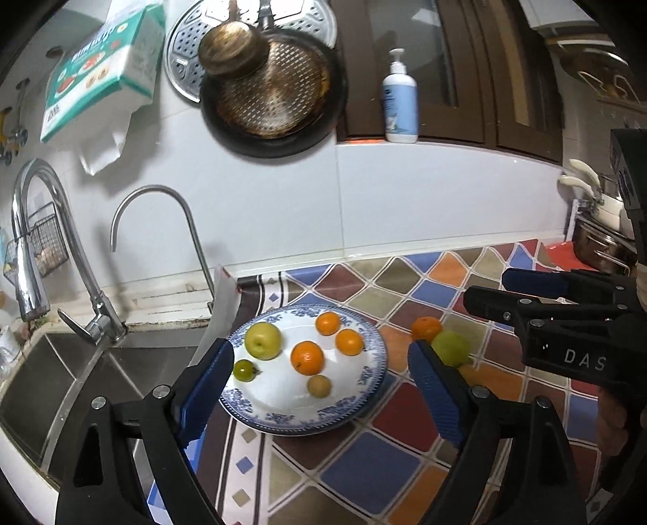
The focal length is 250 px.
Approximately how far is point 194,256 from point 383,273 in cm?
35.2

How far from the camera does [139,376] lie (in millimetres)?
305

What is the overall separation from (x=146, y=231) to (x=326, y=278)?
0.358m

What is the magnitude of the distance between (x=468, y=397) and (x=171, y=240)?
0.485m

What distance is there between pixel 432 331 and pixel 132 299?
583mm

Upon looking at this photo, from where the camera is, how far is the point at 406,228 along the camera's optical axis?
1.454 ft

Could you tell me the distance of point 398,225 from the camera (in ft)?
1.439

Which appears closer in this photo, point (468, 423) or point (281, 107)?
point (468, 423)

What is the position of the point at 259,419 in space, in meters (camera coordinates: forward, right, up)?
(0.218, -0.062, -0.149)

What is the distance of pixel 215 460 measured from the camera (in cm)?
18.2

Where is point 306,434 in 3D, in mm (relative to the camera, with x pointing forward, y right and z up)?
(198, -13, -151)

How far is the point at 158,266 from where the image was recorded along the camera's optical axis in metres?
0.425

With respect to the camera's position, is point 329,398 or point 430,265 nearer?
point 329,398

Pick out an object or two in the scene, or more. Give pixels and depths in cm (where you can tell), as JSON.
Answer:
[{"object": "small yellowish fruit", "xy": [318, 386], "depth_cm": 24.3}, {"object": "blue-patterned plate", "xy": [364, 378], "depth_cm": 25.9}, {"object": "yellow-green apple", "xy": [263, 340], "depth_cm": 28.8}, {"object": "small dark-green fruit", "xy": [245, 370], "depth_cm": 26.8}, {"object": "loose orange", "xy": [427, 328], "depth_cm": 28.7}, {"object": "sink", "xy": [61, 388]}]

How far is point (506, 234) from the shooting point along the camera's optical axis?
46.6 centimetres

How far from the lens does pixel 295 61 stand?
0.251 meters

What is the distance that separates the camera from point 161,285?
438 millimetres
